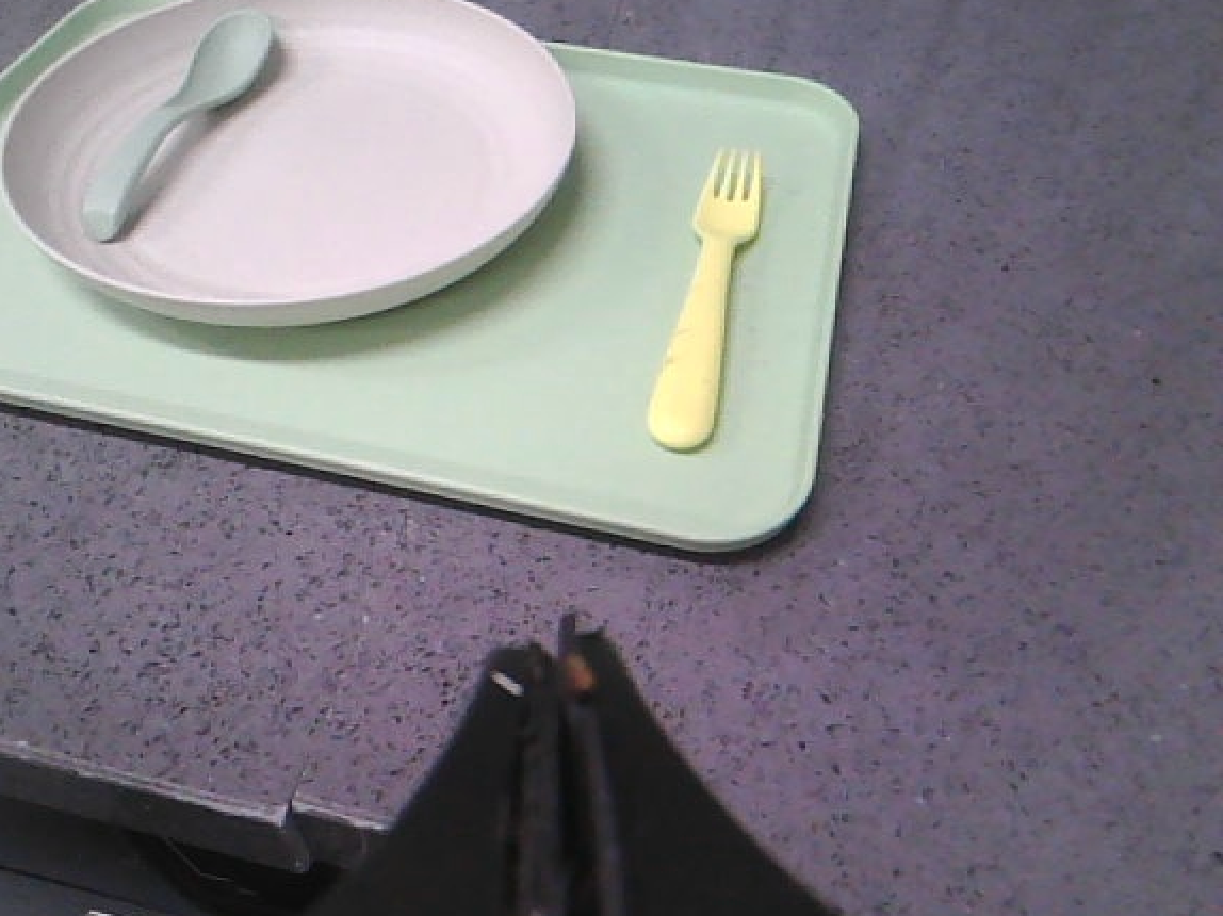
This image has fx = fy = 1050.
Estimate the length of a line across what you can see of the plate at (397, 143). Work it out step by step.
True size: about 22.0 cm
Edge pixels: (1, 153), (569, 153)
Size in pixels = 569 - 1 = 568 px
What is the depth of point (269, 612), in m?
0.309
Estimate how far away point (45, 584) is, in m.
0.315
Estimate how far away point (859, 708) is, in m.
0.289
